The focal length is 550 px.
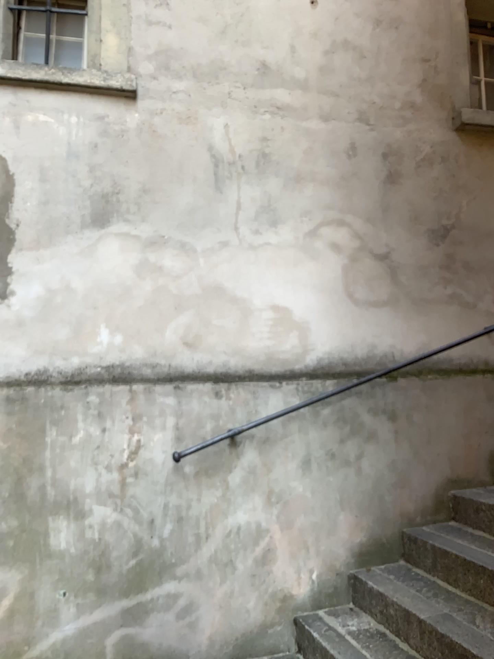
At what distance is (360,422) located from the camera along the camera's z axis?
9.59 feet

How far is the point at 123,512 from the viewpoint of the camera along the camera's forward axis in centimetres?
257

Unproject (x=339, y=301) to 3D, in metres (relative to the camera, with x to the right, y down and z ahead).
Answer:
(0.52, -0.15, 3.12)

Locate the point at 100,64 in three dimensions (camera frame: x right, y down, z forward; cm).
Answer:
(-81, -144, 304)

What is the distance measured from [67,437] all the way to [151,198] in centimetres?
130

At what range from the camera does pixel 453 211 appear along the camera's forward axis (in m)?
3.41

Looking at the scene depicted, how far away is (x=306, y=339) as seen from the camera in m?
3.00

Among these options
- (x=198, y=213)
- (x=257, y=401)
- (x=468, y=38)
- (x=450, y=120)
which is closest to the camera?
(x=257, y=401)

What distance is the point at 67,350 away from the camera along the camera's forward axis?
269cm

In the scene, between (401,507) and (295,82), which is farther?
(295,82)

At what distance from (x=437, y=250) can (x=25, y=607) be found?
285cm

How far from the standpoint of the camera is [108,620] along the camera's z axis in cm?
245

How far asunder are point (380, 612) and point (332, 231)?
6.44 ft

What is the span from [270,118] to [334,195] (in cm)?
58

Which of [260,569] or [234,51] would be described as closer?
[260,569]

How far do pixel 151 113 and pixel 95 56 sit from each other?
1.60 feet

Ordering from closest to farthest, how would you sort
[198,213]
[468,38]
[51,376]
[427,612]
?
[427,612] → [51,376] → [198,213] → [468,38]

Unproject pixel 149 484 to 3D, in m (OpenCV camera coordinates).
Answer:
(-0.47, 0.74, 2.62)

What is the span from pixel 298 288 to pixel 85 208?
47.6 inches

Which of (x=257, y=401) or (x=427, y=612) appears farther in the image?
(x=257, y=401)

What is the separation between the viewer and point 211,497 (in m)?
2.67

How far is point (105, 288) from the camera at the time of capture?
2811 millimetres

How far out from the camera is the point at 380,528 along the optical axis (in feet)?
9.32
